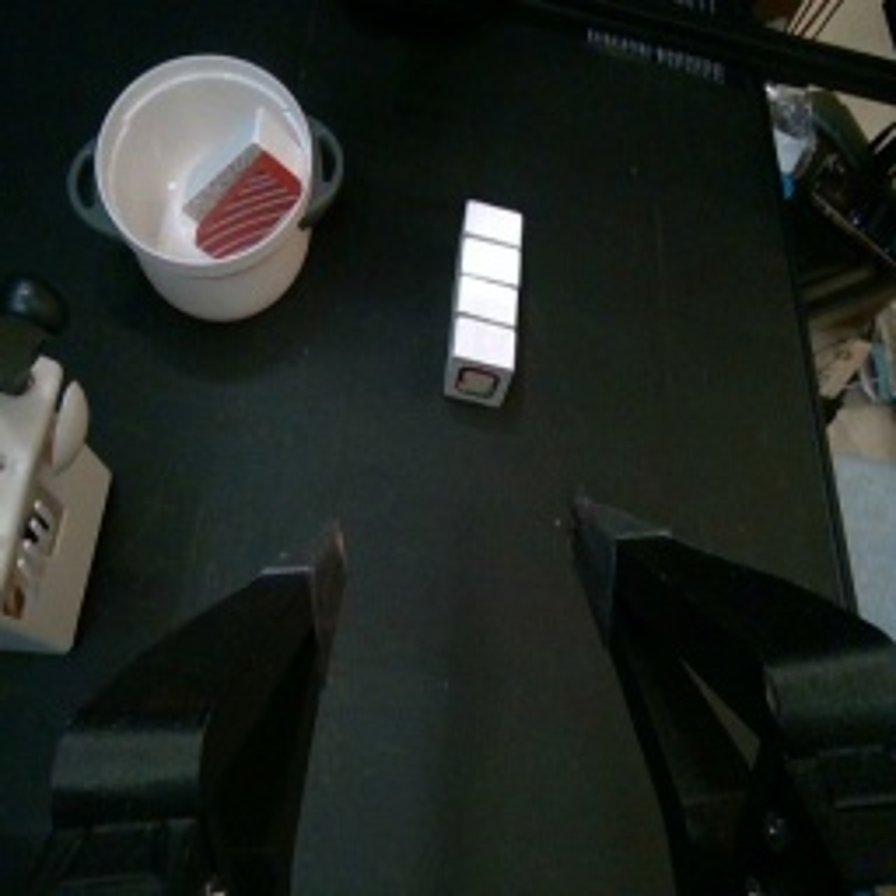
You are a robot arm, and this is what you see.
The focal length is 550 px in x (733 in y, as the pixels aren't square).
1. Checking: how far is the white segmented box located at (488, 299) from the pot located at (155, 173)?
Around 0.206m
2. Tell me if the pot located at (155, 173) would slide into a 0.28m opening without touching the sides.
Yes
